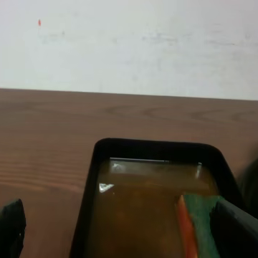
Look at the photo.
Camera distance of the sponge located at x=196, y=222? [mm] A rough figure will do.
Around 246 mm.
camera view, up or down, to get the fingers pointed at the sponge located at x=196, y=222
Down, in its own frame.
The sponge located at x=196, y=222 — left of the gripper or not?
No
